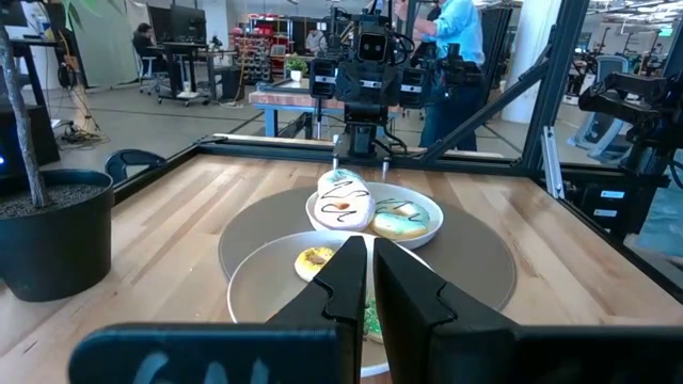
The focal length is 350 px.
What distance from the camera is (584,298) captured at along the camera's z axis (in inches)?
14.57

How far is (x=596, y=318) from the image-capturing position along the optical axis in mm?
340

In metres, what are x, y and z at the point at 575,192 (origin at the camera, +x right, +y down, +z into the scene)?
(0.530, -0.007, 0.785)

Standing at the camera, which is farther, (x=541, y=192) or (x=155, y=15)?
(x=155, y=15)

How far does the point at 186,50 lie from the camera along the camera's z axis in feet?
14.576

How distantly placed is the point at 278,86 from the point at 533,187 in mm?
1618

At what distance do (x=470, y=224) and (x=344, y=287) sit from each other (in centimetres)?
48.7

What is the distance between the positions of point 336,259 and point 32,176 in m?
0.369

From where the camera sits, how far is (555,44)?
0.664 meters

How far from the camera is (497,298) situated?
0.360m

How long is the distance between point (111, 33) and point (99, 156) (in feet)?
6.933

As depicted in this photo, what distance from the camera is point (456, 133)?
765 millimetres

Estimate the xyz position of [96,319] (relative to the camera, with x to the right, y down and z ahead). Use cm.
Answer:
(-22.3, 11.2, 30.8)

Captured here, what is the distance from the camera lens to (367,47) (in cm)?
54.3

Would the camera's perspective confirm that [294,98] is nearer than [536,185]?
No

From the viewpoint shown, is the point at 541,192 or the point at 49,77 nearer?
the point at 541,192

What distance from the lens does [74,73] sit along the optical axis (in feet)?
12.263
